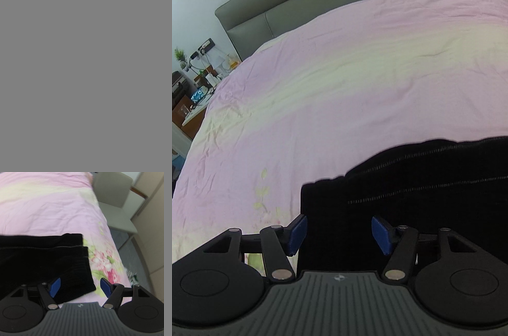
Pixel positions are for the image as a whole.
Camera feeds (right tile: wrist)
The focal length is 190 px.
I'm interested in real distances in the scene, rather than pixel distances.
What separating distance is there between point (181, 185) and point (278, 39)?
695 millimetres

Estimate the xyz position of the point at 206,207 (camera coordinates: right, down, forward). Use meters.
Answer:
(-0.326, 0.095, 0.374)

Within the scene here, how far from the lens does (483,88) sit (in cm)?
28.5

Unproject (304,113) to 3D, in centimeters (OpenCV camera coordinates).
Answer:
(-8.4, -12.7, 42.5)

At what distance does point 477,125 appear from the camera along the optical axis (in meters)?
0.259

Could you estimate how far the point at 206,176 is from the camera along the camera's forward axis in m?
0.441

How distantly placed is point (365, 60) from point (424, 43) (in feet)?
0.594

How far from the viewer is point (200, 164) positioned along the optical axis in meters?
0.477

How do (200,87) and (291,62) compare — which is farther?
(200,87)

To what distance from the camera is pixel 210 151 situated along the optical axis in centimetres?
50.0

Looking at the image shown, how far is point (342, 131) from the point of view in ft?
1.160

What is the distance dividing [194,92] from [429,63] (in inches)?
68.56

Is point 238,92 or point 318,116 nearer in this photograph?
point 318,116

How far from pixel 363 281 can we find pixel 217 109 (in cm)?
78.9

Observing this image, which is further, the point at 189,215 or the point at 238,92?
the point at 238,92

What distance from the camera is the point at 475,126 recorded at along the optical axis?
25.9cm

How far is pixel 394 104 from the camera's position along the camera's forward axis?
1.138 ft
